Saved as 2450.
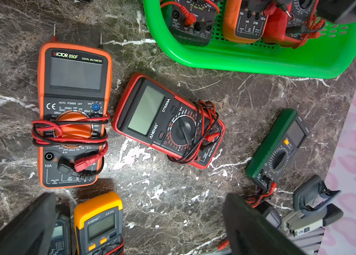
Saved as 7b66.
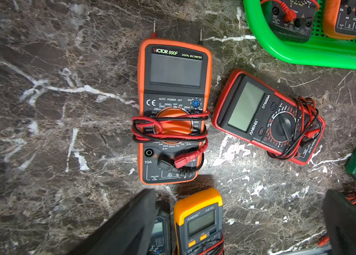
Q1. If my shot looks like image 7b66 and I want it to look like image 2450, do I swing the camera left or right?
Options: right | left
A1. right

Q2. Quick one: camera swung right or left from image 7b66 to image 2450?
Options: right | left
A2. right

